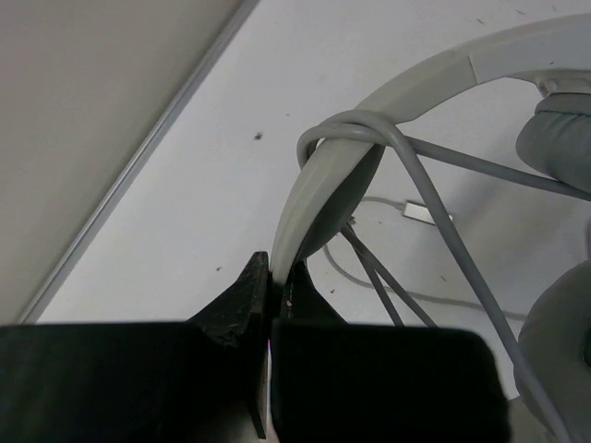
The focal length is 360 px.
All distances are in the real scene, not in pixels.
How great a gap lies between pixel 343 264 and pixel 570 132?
0.29m

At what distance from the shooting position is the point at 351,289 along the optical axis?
1.233 ft

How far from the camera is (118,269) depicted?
515mm

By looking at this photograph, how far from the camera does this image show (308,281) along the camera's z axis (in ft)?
0.37

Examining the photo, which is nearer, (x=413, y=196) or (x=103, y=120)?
(x=413, y=196)

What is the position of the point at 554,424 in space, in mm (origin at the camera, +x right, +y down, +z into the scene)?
(101, 78, 140)

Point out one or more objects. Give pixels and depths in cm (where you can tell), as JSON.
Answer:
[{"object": "thin white cable", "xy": [434, 208]}, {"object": "padded ear cups", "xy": [557, 138], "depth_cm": 11.0}]

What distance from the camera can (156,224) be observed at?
50.5 cm

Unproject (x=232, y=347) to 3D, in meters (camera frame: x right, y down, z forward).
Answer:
(-0.010, 0.019, 0.056)

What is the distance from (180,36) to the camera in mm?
523

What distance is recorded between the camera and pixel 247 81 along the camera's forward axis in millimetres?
496

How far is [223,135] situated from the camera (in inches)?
19.37

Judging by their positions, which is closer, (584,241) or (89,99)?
(584,241)

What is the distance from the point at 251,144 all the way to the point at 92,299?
0.32 meters

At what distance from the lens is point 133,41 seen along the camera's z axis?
480mm

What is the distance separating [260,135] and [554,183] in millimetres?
384

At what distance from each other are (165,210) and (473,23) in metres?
0.44

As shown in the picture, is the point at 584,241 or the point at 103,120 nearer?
the point at 584,241
